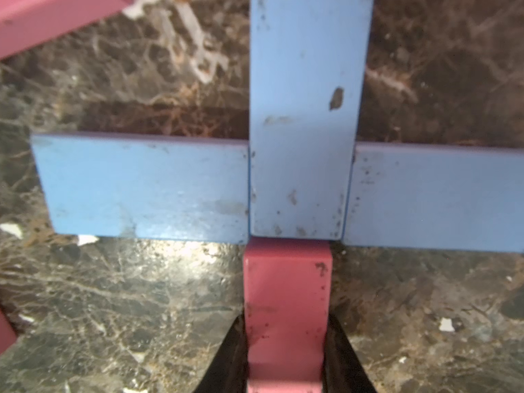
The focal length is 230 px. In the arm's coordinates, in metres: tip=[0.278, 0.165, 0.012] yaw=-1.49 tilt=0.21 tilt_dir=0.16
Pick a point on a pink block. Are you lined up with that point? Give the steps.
Pink block: at (285, 284)
Where the gripper would land: (283, 325)
Error right in the image ~ 0.001 m
Error up in the image ~ 0.029 m
Image right, in the arm's axes = (cos(yaw), sin(yaw)) = (cos(-1.49), sin(-1.49)) = (0.081, -0.997)
Image up, in the arm's axes = (-sin(yaw), cos(yaw)) = (0.997, 0.081)
Move = error right * image right + error up * image up = 0.001 * (0.081, -0.997) + 0.029 * (0.997, 0.081) = (0.029, 0.001) m
New position = tip + move = (0.278, 0.165) + (0.029, 0.001) = (0.307, 0.166) m
Length of the move = sqrt(0.029**2 + 0.001**2) = 0.029 m
Lined up (within 0.02 m)? 0.029 >= 0.02, so no
